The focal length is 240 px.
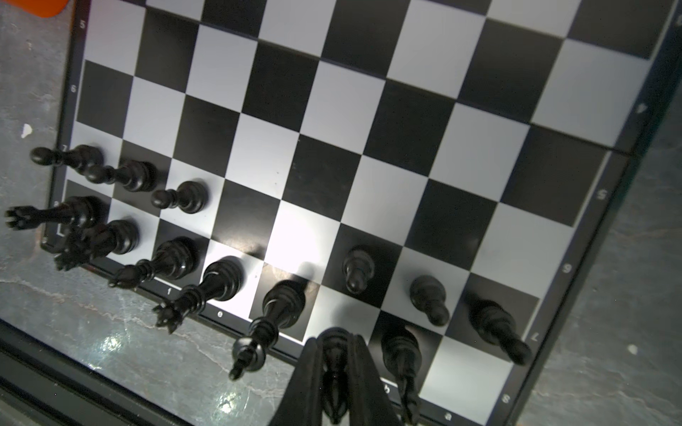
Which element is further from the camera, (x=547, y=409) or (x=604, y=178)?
(x=547, y=409)

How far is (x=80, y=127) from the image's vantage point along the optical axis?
133mm

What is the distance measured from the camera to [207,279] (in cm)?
11.2

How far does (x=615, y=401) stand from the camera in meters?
0.120

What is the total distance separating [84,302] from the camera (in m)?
0.165

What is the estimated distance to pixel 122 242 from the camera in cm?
12.6

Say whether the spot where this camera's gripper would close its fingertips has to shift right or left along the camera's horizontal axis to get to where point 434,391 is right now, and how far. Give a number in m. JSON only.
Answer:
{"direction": "right", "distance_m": 0.051}

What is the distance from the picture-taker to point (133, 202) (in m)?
0.132

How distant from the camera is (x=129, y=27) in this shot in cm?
12.3

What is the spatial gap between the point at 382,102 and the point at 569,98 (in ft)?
0.246

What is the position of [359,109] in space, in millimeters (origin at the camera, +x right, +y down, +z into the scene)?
(12, -43, 109)

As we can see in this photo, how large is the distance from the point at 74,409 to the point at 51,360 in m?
0.037

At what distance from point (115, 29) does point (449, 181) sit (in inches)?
7.18

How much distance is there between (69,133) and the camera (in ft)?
0.442

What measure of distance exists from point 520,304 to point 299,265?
0.103 metres

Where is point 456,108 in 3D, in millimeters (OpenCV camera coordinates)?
(53, -41, 103)

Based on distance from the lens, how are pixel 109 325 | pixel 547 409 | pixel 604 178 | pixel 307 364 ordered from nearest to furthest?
pixel 307 364, pixel 604 178, pixel 547 409, pixel 109 325

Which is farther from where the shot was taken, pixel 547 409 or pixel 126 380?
pixel 126 380

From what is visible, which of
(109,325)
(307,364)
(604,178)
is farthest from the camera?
(109,325)

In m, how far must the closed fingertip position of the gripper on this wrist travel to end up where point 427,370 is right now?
0.056

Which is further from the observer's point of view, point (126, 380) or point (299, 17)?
point (126, 380)

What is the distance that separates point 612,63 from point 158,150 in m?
0.206

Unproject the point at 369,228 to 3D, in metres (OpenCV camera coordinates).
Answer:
(0.017, 0.008, 0.113)

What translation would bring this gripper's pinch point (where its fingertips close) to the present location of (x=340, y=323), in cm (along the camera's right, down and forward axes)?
(0.5, 0.3, 2.6)

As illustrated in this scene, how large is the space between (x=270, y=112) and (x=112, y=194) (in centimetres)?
10.2

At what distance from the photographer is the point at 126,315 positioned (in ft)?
0.527

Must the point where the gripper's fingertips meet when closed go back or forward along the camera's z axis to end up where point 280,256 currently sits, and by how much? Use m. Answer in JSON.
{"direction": "forward", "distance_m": 0.027}
